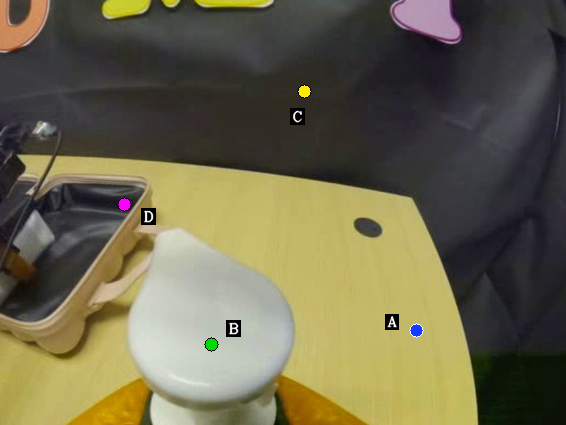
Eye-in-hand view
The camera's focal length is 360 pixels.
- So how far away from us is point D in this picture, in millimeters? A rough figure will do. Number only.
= 532
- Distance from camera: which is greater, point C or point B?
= point C
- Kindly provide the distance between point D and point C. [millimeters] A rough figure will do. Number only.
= 415
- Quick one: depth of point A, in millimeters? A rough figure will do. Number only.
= 453
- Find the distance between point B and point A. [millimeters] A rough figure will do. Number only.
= 456
